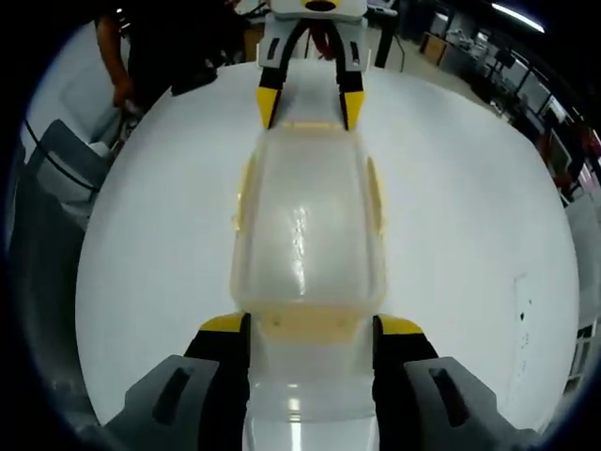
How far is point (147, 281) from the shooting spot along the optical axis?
0.127 meters

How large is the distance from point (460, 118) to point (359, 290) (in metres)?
0.371

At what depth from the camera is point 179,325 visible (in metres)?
0.116

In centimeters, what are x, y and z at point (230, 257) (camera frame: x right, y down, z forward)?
(-5.8, 2.2, 14.0)

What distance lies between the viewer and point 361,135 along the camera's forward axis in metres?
0.195

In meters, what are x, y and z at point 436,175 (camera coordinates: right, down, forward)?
(0.140, -0.058, 0.179)

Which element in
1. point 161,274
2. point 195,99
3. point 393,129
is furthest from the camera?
point 195,99

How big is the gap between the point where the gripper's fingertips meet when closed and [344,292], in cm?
1.8

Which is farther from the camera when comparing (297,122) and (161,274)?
(297,122)

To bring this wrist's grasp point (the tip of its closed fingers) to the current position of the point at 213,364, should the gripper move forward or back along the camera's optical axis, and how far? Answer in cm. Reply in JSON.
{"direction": "back", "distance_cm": 6.8}

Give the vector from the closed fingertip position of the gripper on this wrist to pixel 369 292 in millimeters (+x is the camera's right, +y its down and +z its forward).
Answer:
(32, -10, 4)

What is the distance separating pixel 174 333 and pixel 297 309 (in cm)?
10.1

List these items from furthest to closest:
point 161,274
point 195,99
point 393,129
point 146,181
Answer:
point 195,99, point 393,129, point 146,181, point 161,274

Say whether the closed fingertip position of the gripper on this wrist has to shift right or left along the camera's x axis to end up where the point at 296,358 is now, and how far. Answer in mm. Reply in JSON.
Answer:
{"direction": "left", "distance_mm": 19}

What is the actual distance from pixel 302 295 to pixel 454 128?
0.332 meters

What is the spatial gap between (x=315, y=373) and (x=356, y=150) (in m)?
0.196

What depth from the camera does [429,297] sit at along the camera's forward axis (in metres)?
0.130

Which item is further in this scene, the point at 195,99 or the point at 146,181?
the point at 195,99

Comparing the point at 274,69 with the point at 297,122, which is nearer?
the point at 274,69

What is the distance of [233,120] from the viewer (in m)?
0.203

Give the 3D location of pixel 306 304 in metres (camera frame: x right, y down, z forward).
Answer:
(-0.001, 0.051, 0.127)

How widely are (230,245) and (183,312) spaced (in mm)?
66

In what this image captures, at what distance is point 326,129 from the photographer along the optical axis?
0.645ft

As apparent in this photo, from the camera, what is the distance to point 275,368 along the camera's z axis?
0.109 metres

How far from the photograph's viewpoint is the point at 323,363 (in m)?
0.112

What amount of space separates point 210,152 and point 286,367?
20.8 centimetres

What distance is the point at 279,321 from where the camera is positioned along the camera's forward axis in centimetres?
12.3
